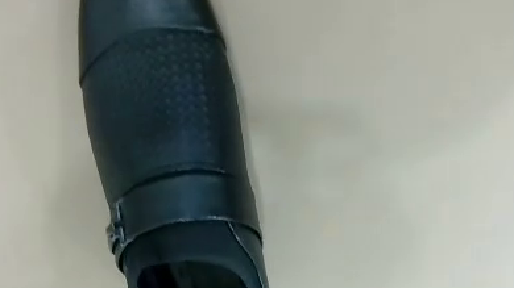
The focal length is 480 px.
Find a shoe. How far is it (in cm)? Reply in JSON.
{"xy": [166, 129], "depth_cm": 22.1}
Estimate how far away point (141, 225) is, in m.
0.213
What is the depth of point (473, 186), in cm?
30.8
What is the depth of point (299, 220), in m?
0.312
